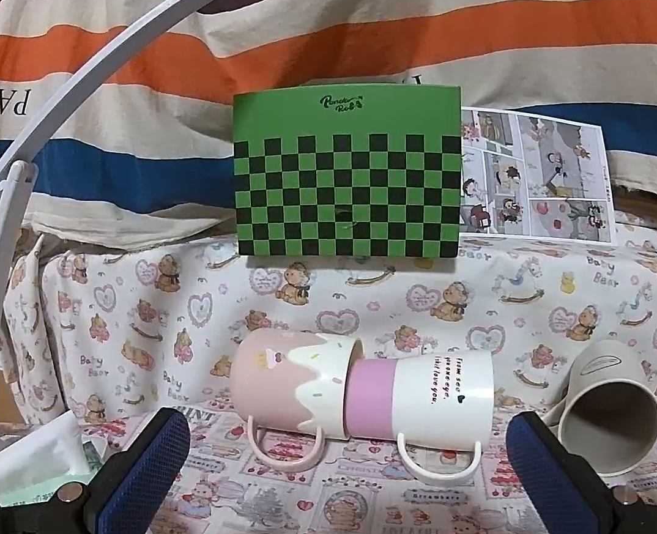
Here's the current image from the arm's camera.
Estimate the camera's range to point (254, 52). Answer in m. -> The camera is 0.326 metres from point (254, 52).
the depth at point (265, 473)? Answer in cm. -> Maybe 23.8 centimetres.
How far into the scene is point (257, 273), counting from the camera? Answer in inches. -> About 12.4 inches from the camera.
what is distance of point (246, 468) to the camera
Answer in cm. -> About 24.3 centimetres from the camera.
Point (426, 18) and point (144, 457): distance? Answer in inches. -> Around 18.7 inches, point to point.
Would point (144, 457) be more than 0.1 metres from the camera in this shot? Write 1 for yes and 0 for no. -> 0
